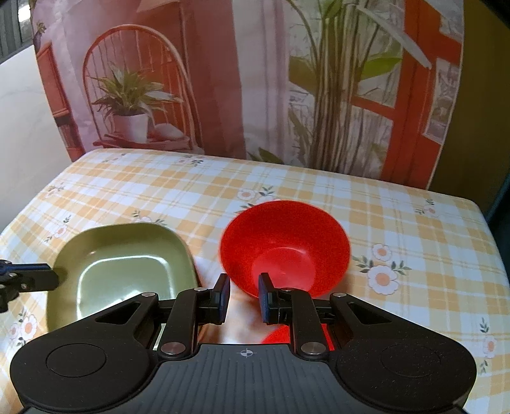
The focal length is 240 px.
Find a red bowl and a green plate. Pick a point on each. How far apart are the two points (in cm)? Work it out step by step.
Red bowl: at (291, 240), depth ≈ 26.2 cm
Green plate: at (107, 265), depth ≈ 21.5 cm
Difference in the image plane ≈ 19.5 cm
Depth difference = 26.2 - 21.5 = 4.7 cm
Straight-line distance = √(difference in the image plane² + depth difference²) = √(19.5² + 4.7²) = 20.1 cm
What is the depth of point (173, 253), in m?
0.235
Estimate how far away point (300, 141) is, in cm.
44.5
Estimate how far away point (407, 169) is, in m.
0.365
